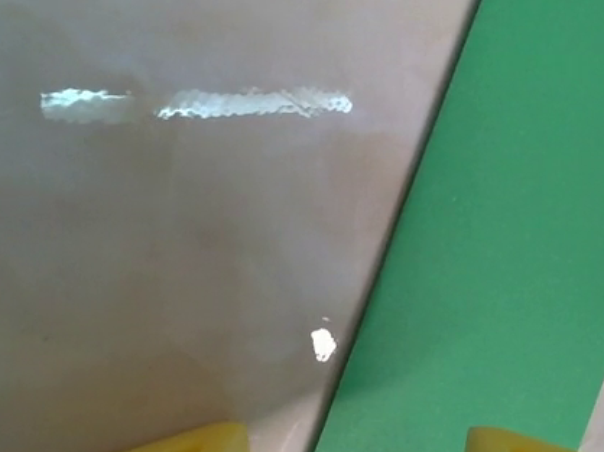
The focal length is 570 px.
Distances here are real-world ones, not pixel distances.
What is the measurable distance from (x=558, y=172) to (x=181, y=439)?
0.098 meters

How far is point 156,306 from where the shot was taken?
0.083 m

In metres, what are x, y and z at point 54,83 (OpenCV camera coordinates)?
(-0.029, -0.017, 0.071)

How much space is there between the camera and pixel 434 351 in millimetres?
116

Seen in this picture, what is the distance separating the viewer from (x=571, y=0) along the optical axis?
4.60 inches

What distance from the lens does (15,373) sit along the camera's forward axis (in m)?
0.075

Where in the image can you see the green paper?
(549, 254)

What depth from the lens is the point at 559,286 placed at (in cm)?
13.6

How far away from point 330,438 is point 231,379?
1.04 inches

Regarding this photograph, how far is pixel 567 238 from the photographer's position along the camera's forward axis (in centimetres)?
13.4

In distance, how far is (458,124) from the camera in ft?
0.350

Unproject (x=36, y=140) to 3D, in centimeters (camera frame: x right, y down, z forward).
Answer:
(-3.2, -1.0, 7.1)

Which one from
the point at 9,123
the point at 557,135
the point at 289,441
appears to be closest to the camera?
the point at 9,123

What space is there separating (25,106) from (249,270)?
38mm

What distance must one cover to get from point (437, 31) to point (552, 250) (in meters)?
0.063

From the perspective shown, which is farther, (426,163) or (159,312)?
(426,163)

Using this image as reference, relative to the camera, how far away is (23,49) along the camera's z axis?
0.225 feet

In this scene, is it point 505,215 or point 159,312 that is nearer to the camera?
point 159,312
